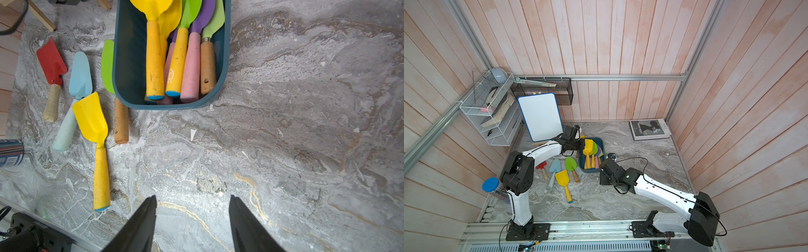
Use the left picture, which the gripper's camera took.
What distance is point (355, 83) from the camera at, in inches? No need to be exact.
Looks like 7 in.
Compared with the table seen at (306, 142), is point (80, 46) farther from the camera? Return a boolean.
True
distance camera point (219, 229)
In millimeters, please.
Somewhere near 207 mm.
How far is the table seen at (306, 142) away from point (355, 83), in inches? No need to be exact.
Close to 3 in.
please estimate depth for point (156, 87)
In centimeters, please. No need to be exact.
About 19 cm from the camera.
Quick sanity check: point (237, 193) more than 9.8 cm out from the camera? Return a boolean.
True
